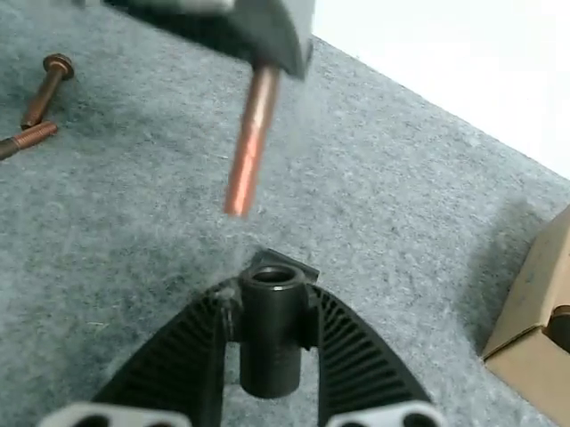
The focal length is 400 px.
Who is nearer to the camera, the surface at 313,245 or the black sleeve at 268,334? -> black sleeve at 268,334
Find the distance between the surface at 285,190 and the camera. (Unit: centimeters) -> 29.2
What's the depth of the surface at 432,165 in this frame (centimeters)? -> 36.3
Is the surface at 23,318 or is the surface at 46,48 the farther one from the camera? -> surface at 46,48
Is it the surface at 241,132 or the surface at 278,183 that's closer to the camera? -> surface at 241,132
